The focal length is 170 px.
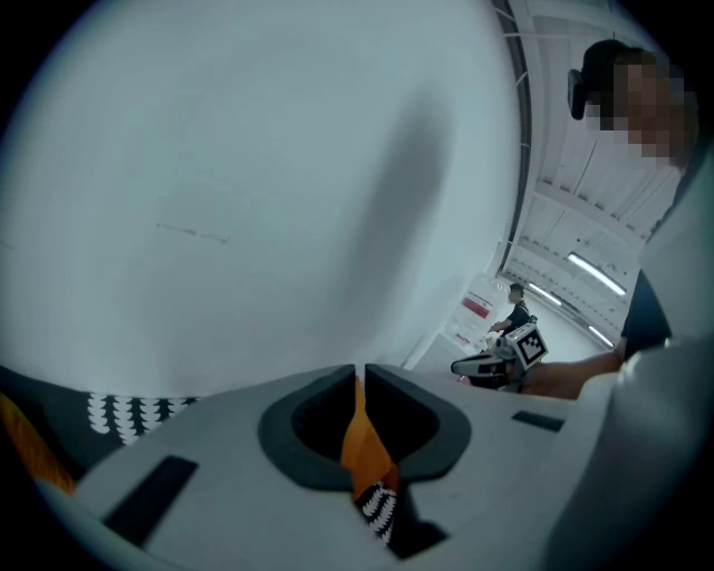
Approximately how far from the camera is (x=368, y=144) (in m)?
0.24

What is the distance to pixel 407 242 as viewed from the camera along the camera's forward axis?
463 mm

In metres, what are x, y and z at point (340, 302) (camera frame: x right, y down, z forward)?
(-0.041, 0.042, 0.408)

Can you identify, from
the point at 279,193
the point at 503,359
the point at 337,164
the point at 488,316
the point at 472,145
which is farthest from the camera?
the point at 488,316

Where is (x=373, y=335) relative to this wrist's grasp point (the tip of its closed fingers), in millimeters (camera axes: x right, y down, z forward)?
(52, 136, 514)

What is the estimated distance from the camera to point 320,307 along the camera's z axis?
1.218 feet

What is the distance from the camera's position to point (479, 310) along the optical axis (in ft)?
2.97

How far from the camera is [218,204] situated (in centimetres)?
16.2

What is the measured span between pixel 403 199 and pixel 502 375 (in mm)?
443

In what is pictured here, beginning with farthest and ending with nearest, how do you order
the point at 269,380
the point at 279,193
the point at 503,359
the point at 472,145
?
the point at 472,145
the point at 269,380
the point at 503,359
the point at 279,193

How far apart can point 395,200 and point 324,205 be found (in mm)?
178

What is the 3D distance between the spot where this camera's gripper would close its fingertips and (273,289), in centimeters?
23.0

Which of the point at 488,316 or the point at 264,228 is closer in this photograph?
the point at 264,228

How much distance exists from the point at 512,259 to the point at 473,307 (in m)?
4.70

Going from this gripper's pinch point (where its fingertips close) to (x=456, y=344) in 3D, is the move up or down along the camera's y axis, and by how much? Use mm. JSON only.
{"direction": "down", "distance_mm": 318}

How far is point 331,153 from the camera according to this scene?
218mm

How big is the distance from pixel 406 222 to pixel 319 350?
1.391ft

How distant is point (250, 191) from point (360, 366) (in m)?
0.74

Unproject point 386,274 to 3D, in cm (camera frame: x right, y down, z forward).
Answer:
(8.3, -3.0, 47.7)

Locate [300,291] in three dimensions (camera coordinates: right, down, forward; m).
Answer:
(-0.109, 0.012, 0.315)

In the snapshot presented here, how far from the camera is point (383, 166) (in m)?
0.28

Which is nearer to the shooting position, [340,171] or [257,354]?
[340,171]

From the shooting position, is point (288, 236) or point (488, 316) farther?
point (488, 316)

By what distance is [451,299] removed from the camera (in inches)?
48.93

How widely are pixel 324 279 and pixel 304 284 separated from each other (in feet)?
0.14

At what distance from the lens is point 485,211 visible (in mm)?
860

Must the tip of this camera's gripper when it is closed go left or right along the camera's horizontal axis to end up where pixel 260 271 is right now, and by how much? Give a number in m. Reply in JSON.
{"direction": "left", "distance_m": 0.161}
